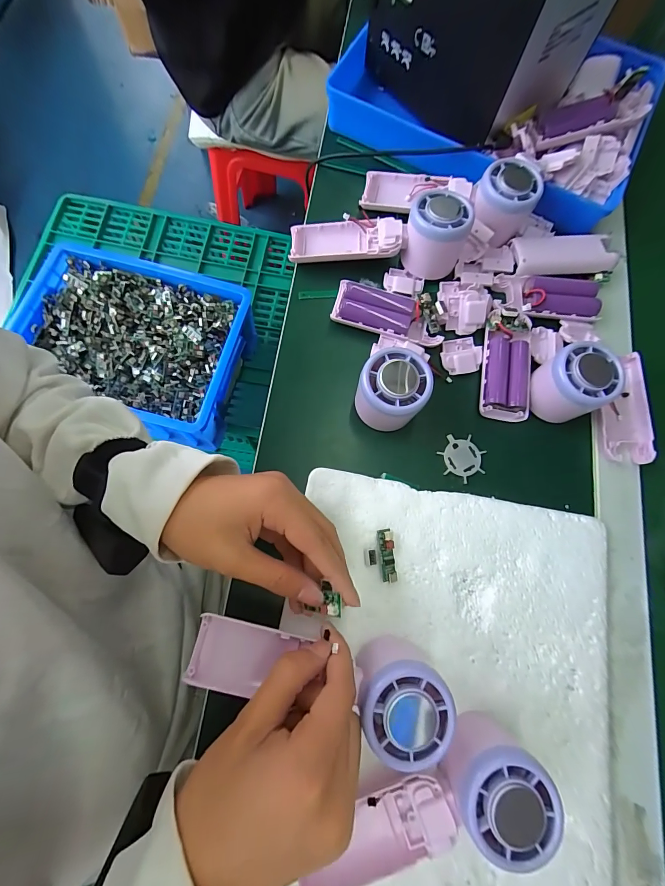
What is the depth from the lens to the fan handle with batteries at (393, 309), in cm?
33.7
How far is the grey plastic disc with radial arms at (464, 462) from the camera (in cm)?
32.1
